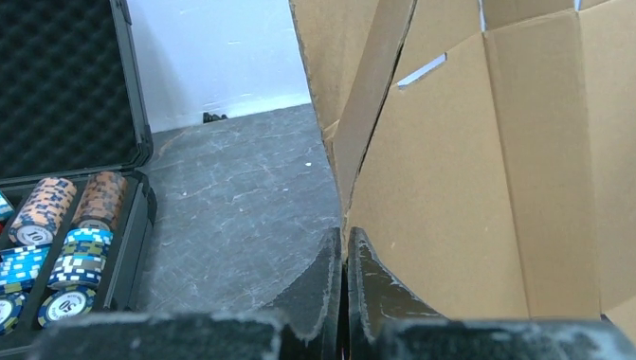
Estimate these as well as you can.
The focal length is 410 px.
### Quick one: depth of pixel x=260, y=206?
about 19.3 inches

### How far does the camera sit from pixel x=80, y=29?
about 18.1 inches

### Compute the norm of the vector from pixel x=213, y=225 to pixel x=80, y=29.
about 9.9 inches

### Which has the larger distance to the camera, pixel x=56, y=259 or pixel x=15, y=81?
pixel x=15, y=81

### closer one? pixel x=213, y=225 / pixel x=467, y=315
pixel x=467, y=315

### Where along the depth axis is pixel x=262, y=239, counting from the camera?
about 17.8 inches

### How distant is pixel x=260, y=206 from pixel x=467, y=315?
about 11.5 inches

